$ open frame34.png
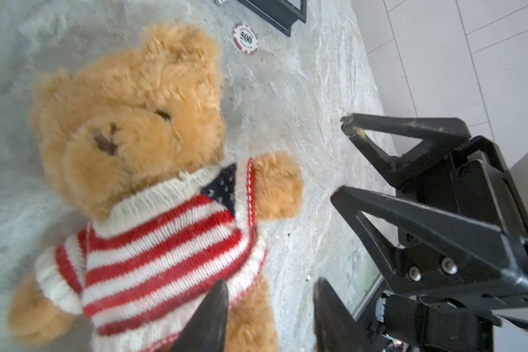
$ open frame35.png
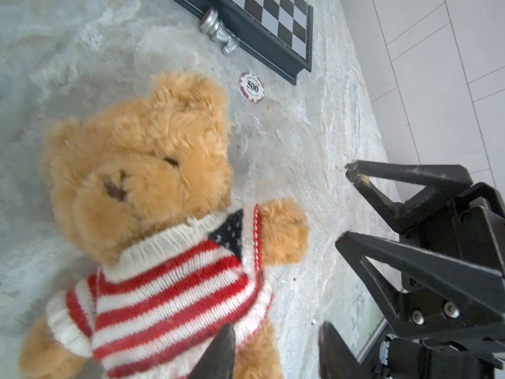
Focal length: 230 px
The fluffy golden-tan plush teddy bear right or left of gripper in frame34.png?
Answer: left
